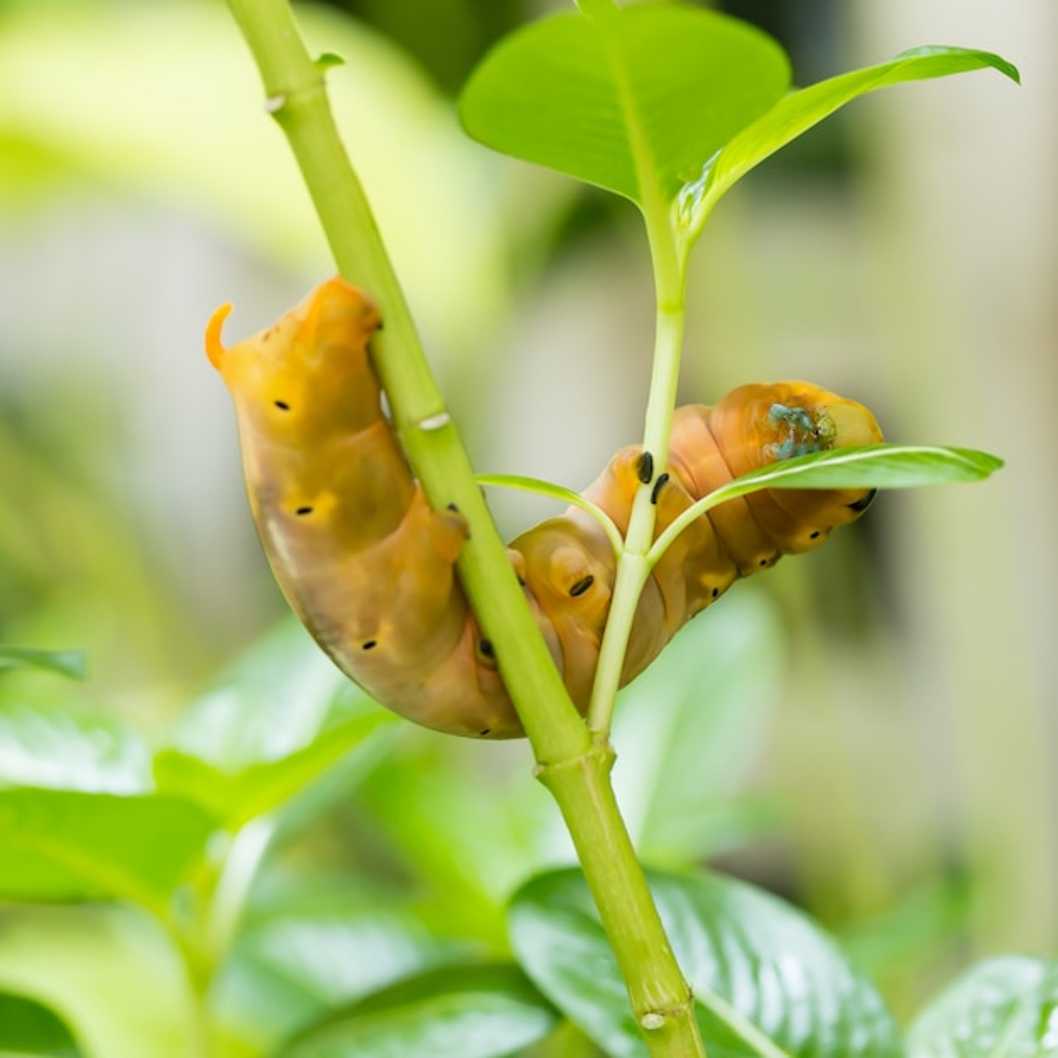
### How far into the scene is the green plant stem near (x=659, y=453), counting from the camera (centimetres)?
19.0 centimetres

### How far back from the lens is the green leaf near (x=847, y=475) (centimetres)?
17.8 centimetres

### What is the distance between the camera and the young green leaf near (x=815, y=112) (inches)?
7.4 inches

